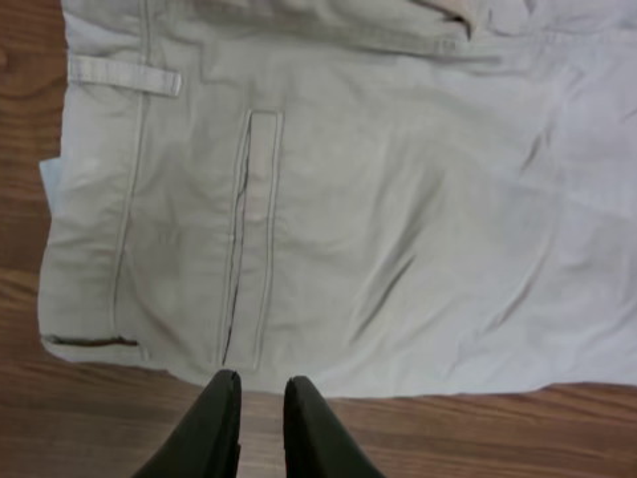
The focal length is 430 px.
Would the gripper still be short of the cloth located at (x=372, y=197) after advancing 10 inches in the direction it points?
Nope.
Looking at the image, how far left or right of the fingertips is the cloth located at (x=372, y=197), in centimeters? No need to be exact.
Right 6 centimeters.
